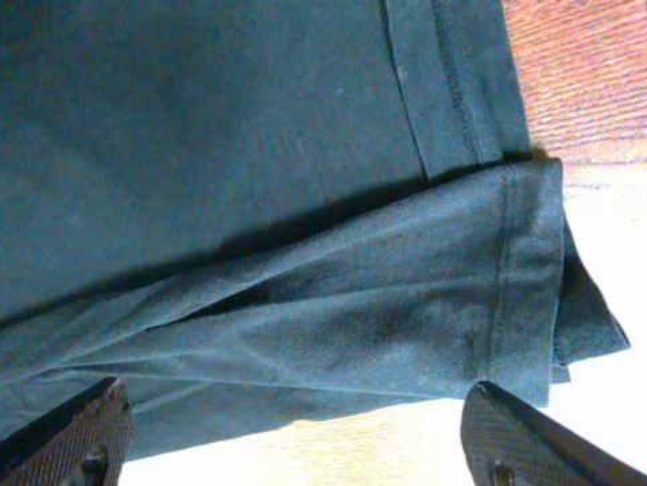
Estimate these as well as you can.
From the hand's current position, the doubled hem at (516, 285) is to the right.
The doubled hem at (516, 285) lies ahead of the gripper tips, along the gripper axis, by 107 mm.
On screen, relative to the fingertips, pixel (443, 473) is lower.
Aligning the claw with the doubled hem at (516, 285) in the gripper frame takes 103 mm right and 33 mm down.
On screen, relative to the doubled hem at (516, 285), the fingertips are lower.
